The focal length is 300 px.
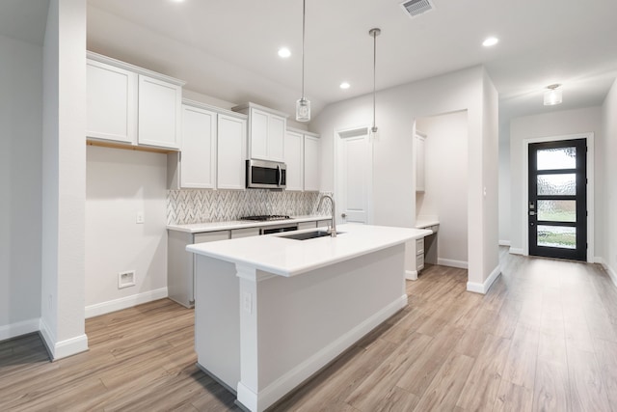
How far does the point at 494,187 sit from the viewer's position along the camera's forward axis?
172 inches

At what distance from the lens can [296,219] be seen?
4574mm

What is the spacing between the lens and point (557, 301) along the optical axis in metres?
3.52

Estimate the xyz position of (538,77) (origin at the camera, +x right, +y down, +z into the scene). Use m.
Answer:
(3.17, -1.77, 4.13)

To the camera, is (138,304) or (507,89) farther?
(507,89)

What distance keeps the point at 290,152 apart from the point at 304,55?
170 centimetres

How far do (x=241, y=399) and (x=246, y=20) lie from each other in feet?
10.3

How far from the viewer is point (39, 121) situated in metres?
2.76

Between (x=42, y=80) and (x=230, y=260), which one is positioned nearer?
(x=230, y=260)

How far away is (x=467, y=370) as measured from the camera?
2.14 metres

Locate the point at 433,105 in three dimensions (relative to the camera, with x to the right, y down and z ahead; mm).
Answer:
(1730, -1389, 4160)

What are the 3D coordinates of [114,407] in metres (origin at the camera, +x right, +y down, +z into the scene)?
(-1.13, 1.17, 1.74)

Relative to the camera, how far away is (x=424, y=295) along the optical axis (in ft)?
12.3

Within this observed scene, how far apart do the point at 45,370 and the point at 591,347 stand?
416cm

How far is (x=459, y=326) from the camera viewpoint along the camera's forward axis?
9.38 ft

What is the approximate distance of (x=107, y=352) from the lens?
236 cm

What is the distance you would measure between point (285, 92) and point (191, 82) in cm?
147

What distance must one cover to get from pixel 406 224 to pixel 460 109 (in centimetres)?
171

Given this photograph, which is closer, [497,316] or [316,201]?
[497,316]

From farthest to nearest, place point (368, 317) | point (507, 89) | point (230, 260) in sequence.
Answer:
point (507, 89) > point (368, 317) > point (230, 260)

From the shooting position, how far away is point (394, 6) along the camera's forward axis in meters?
2.65

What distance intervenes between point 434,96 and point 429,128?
1.52 meters

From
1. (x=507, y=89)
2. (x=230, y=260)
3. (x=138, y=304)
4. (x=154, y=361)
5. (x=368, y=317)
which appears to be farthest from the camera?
(x=507, y=89)
